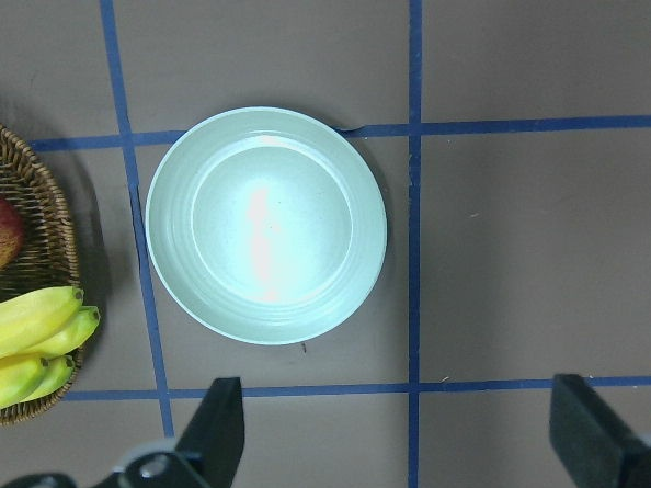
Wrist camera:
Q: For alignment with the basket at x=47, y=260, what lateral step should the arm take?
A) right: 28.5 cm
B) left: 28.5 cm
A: B)
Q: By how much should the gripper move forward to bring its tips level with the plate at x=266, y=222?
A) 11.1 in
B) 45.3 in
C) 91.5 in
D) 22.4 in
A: A)
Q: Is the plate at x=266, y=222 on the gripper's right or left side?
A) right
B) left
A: B)
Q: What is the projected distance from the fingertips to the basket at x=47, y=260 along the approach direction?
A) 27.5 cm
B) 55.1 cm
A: A)
